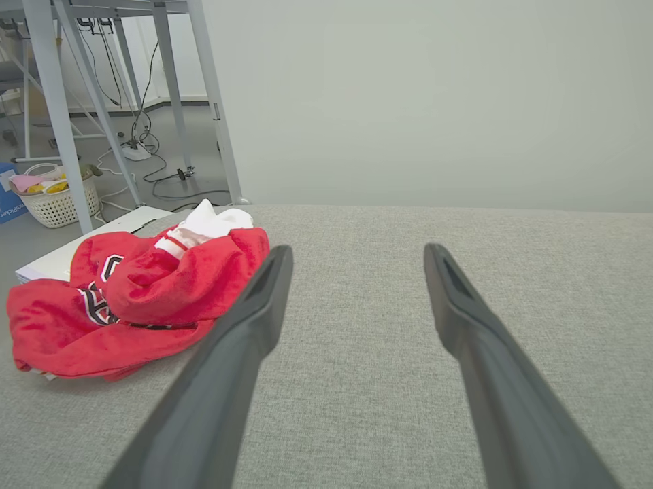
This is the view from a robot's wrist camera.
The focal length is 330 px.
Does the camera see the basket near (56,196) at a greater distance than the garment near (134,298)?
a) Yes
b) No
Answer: a
